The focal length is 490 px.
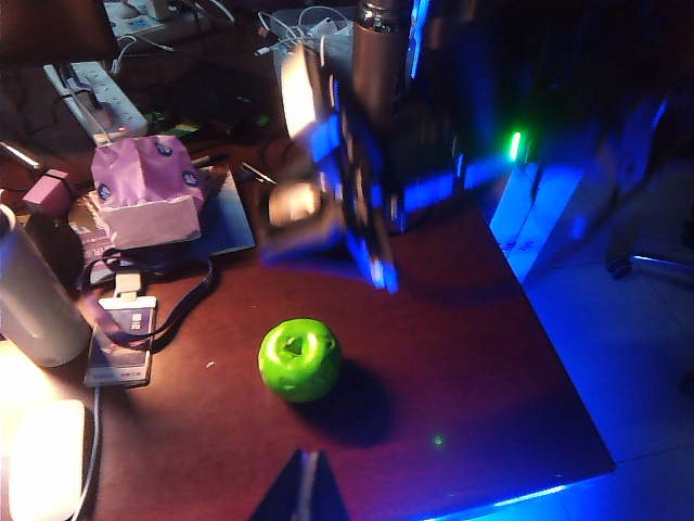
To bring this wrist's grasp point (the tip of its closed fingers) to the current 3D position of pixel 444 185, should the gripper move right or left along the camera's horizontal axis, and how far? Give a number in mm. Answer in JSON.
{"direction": "right", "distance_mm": 71}

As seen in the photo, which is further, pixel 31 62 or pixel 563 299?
pixel 563 299

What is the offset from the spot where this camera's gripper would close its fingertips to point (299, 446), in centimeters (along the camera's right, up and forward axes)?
(-4.6, -14.2, 38.6)

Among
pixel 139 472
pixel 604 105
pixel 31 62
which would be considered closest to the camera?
pixel 604 105

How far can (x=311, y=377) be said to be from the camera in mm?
459

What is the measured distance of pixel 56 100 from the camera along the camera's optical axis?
77.4 centimetres

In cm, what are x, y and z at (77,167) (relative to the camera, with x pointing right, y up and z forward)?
(-38.8, 13.1, 68.9)

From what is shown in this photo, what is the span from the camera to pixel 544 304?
1.544 meters

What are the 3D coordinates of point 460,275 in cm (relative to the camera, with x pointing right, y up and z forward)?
(13.1, -1.7, 62.0)

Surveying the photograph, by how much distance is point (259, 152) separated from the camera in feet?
2.409

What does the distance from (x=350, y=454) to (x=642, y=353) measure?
1303 mm

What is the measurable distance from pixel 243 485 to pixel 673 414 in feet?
4.398

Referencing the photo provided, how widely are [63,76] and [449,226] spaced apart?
57.0 cm

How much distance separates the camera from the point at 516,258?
881 millimetres

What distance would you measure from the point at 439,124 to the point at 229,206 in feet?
1.259

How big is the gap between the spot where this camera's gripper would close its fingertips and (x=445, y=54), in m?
0.269

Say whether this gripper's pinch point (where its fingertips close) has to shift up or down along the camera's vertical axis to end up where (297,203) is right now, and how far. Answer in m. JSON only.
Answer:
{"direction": "up", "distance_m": 0.081}

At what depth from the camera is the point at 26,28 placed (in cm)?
57.0

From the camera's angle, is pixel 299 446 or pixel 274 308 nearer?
pixel 299 446

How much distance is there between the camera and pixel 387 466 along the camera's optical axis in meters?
0.475

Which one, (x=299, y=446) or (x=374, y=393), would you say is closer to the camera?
(x=299, y=446)

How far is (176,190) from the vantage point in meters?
0.576

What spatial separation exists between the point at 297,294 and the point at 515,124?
34.5 centimetres

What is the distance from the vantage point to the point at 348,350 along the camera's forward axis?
54.7 centimetres

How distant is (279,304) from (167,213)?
16.3 centimetres

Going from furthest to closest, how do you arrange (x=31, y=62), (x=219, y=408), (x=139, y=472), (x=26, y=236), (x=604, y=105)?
(x=31, y=62)
(x=219, y=408)
(x=139, y=472)
(x=26, y=236)
(x=604, y=105)

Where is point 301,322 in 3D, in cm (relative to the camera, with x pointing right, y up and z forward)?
(-5.4, -6.0, 48.6)
